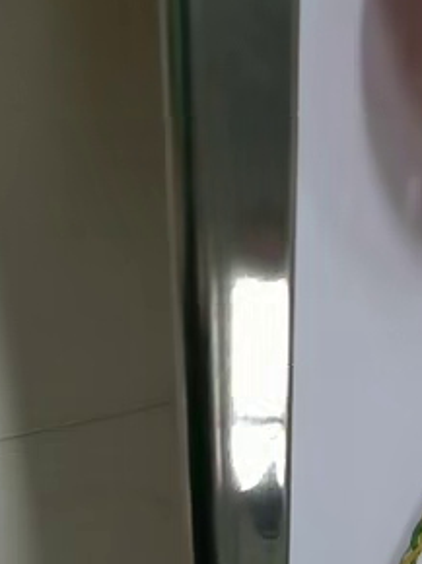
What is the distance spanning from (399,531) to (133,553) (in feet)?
0.247

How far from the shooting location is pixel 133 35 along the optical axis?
0.113 m

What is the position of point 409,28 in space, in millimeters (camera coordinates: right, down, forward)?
(37, -47, 139)

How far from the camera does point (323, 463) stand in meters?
0.170

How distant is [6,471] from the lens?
133 millimetres

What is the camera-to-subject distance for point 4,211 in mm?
115

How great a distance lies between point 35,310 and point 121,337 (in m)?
0.016

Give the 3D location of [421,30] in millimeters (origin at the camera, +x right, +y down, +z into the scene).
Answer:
(40, -47, 140)

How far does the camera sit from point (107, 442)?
13.9 centimetres

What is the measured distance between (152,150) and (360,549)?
0.117 meters

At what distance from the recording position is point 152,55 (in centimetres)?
11.5

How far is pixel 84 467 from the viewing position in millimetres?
139

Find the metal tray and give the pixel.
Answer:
(232, 107)

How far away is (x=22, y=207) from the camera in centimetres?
11.6
